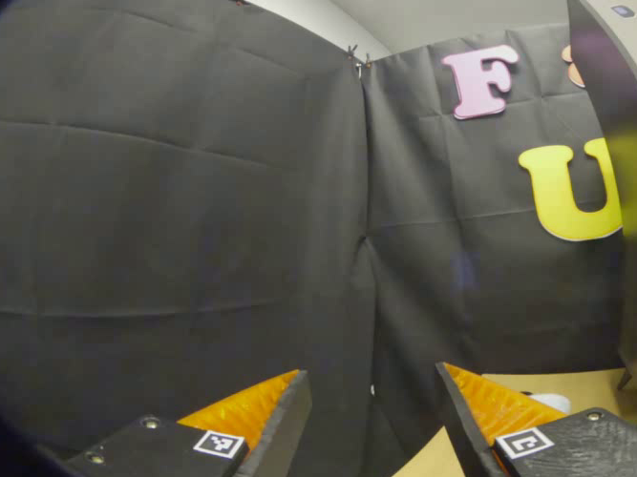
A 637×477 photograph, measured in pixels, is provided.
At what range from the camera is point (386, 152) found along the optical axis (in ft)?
3.33

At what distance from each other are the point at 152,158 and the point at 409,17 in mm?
2579

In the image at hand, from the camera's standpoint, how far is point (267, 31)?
0.84m

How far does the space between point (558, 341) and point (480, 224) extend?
46.9cm

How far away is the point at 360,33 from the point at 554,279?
2.51m

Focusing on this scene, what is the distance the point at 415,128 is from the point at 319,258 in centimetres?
61.1

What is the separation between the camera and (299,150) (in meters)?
0.88

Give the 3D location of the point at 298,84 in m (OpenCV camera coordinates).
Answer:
(-0.088, -0.586, 0.913)

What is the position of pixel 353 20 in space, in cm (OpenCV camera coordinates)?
(20.4, -209.1, 195.7)

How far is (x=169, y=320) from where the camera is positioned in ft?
1.86

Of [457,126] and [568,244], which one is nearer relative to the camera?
[568,244]

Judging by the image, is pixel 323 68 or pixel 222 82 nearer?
pixel 222 82

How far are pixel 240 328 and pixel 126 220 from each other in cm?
36.5

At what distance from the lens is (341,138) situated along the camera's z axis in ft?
3.32

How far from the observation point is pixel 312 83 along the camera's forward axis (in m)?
0.96

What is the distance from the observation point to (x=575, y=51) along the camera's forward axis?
0.40 m

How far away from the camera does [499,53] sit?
772mm

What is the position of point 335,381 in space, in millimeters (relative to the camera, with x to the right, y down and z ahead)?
(33, 471, 799)

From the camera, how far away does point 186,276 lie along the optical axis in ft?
2.00

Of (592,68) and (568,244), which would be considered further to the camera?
(568,244)

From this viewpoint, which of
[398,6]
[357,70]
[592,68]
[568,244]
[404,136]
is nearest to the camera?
[592,68]

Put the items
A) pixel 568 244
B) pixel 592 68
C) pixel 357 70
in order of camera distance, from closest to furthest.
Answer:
pixel 592 68 < pixel 568 244 < pixel 357 70

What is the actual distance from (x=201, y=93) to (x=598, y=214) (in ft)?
3.67
